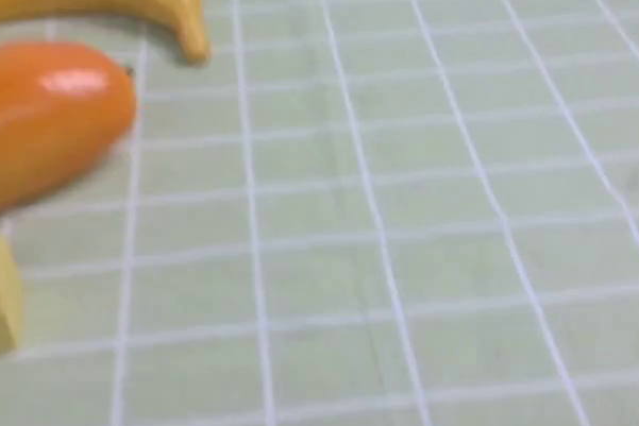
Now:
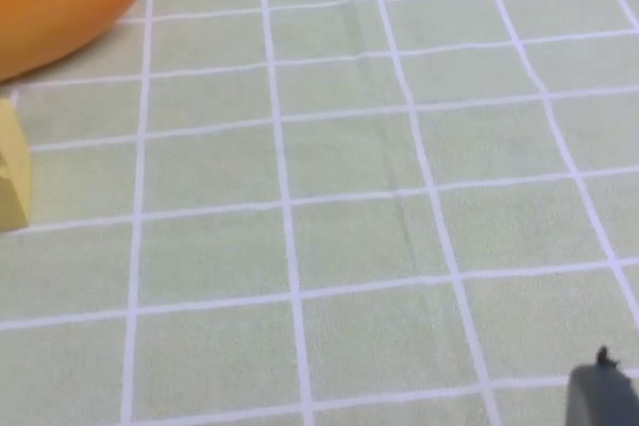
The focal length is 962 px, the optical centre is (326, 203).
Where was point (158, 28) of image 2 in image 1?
[146, 155]
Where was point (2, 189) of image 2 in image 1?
out of view
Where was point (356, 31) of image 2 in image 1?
[330, 158]
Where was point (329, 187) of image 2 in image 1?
[302, 311]
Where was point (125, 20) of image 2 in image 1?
[114, 150]
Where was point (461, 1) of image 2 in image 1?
[429, 130]
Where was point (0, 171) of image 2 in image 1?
out of view
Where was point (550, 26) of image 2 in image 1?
[510, 154]
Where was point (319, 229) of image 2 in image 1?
[293, 353]
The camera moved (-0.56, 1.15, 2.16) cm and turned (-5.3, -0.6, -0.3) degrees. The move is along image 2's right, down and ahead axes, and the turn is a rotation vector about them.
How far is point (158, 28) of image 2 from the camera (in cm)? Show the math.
Match in image 1: (146, 155)
Lens distortion: small
Without the rotation = (146, 155) rotated by (5.3, 0.6, 0.3) degrees = (155, 64)
Parallax in y = 64 - 28 = 36 px
Pixels from centre = 64 - 203 = -139 px
Depth = (focal length × move down - pixels from centre × move ahead) / parallax = (962 × 1.15 - (-139) × 2.16) / 36 = (1106.3 - (-300.24)) / 36 = 1406.54 / 36 = 39.1 cm
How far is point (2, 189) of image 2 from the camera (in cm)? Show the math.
Match in image 1: out of view, so can't triangulate
Estimated depth ≈ 29.7 cm
